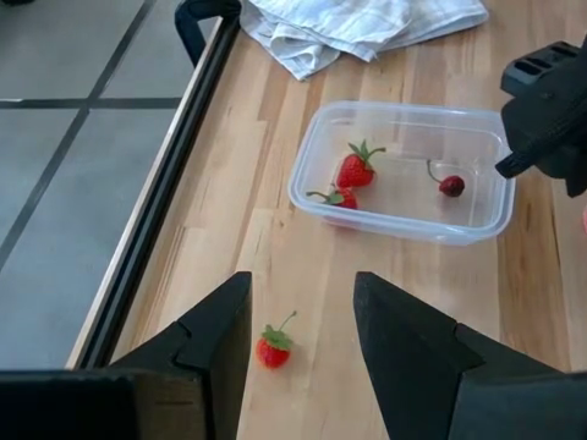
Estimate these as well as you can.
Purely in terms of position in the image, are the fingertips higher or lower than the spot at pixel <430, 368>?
higher
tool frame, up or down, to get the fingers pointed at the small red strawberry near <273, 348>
down
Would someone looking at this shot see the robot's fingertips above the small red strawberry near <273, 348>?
yes
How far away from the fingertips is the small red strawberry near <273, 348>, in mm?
about 221 millimetres
